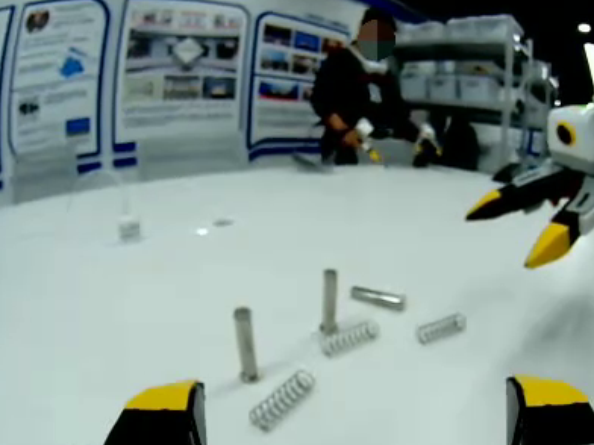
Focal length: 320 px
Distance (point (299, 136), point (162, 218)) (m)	2.1
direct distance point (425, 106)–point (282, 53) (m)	1.3
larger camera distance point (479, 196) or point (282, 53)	point (282, 53)
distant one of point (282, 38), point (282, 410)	point (282, 38)
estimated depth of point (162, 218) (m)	0.6
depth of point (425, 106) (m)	2.5
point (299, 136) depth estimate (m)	2.6
